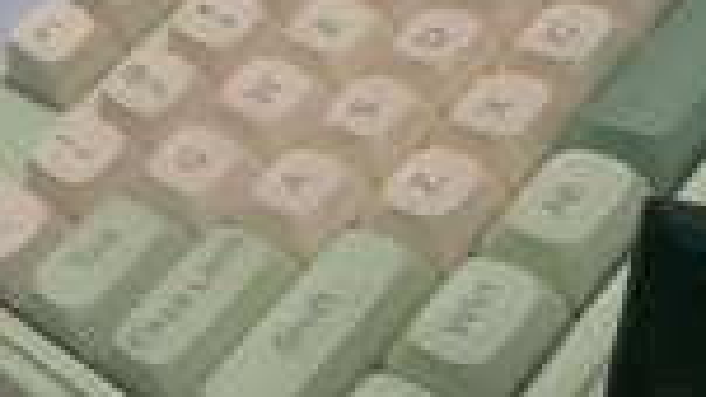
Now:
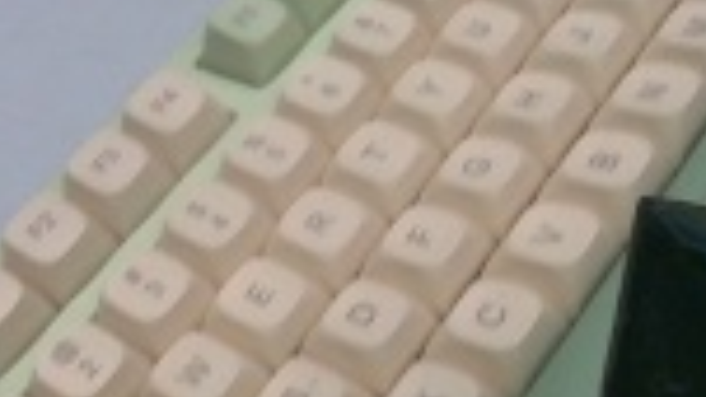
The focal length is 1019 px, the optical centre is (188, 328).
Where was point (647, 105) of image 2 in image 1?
out of view
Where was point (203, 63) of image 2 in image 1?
out of view
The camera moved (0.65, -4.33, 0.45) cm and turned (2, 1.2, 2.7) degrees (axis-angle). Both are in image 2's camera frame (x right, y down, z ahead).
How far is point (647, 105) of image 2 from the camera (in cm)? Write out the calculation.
Same point in image 1: out of view, so can't triangulate
Depth: about 18.1 cm
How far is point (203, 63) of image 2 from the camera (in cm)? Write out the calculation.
Same point in image 1: out of view, so can't triangulate
Depth: about 22.7 cm
